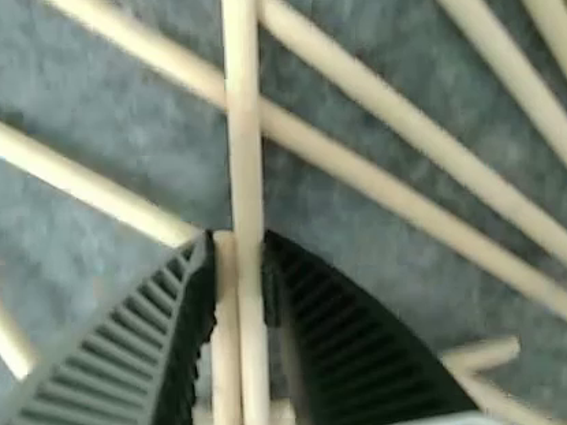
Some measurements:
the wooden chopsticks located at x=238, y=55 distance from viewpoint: 11.1 cm.
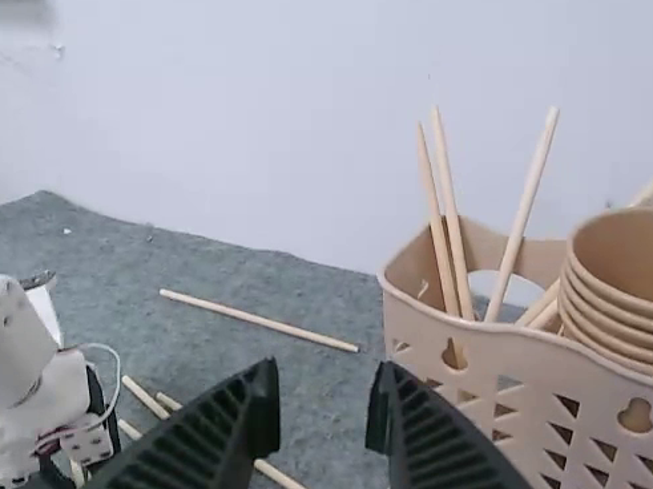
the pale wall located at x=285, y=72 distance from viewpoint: 49.8 cm.
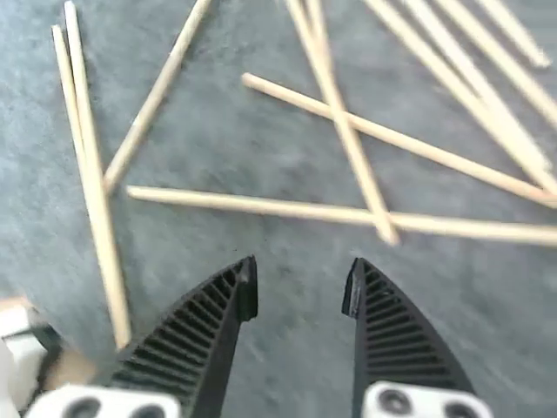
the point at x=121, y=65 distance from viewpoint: 20.9 cm.
